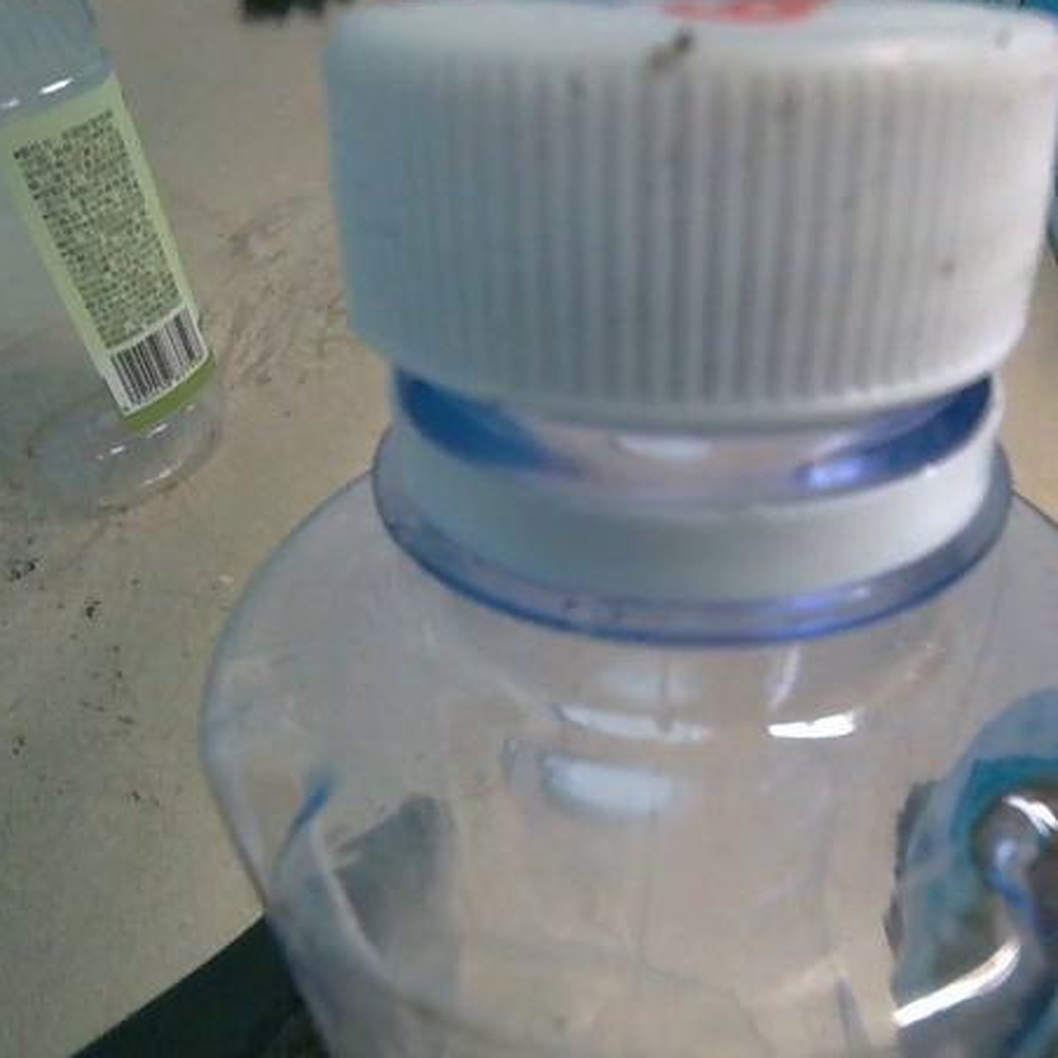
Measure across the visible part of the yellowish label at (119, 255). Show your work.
Physical span ≈ 3.0 cm
Endpoints: (56, 283), (170, 233)
Span in pixels = √((170 - 56)² + (283 - 233)²) = 124 px
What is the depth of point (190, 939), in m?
0.195
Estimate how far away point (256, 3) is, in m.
0.498
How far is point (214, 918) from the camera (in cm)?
19.8
